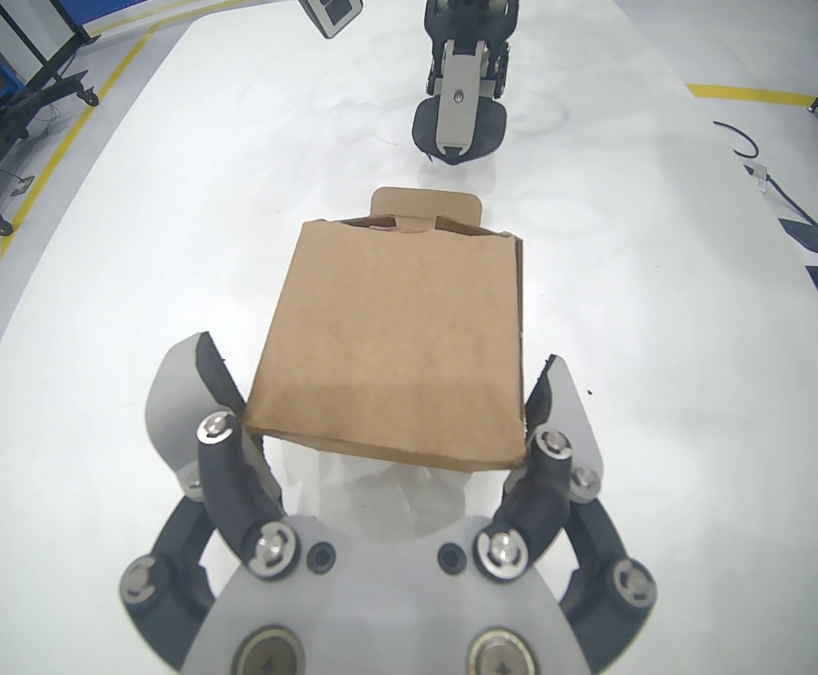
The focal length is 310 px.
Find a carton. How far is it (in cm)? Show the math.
Pixel: (396, 341)
Edge pixels: (277, 305), (521, 341)
Size in pixels = √((521 - 277)² + (341 - 305)²) = 247 px
True size ≈ 7.7 cm
Distance = focal length · true size / size in pixels = 310 · 7.7 / 247 = 9.7 cm
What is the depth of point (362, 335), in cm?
9.2
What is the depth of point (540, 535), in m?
0.06
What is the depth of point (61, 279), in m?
0.22
